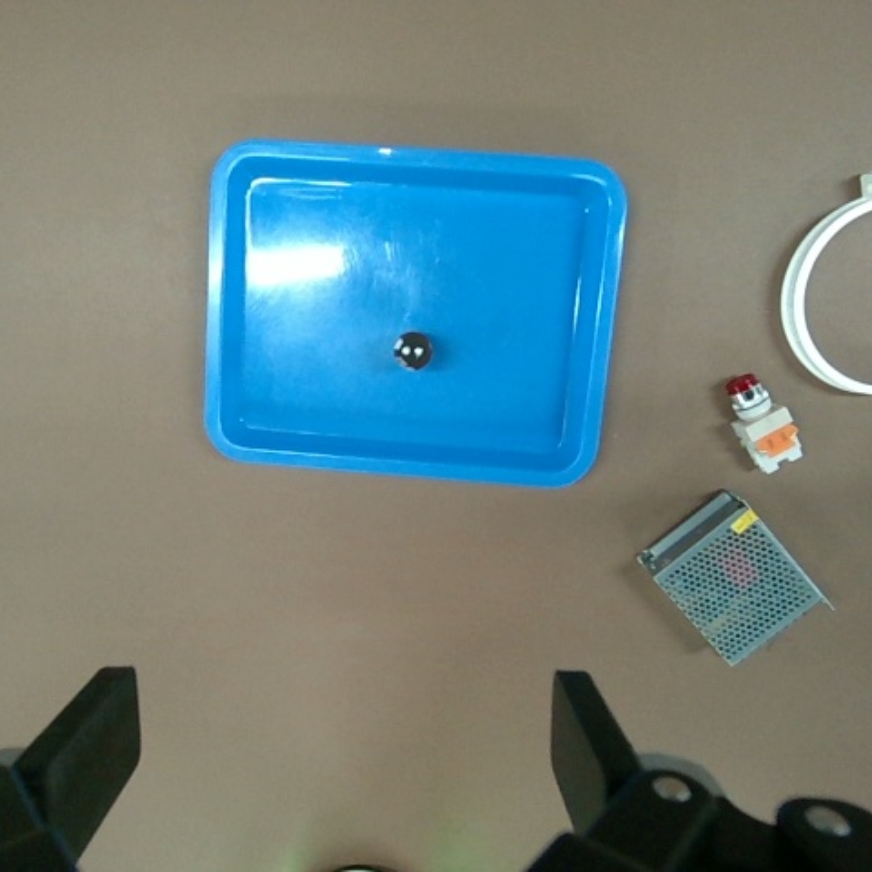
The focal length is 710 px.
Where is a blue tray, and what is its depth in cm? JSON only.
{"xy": [349, 249], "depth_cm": 59.9}
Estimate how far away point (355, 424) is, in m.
0.625
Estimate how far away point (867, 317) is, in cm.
58.7
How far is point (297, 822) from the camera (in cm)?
70.3
